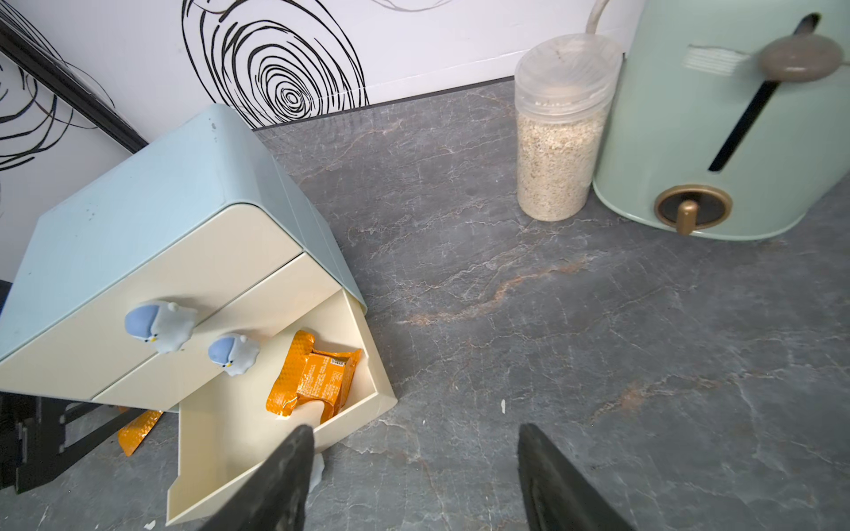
**Question:** Is the bottom drawer at (368, 409) to the gripper's left or to its right? Reply in plain English.
**Answer:** To center on the bottom drawer at (368, 409), the arm must translate left.

**Question:** How far does the TCP still need to travel forward to reach the level of the bottom drawer at (368, 409)? Reply in plain English.
**Answer:** Depth-wise, along the approach, the bottom drawer at (368, 409) lies in front of the fingers by 0.088 m.

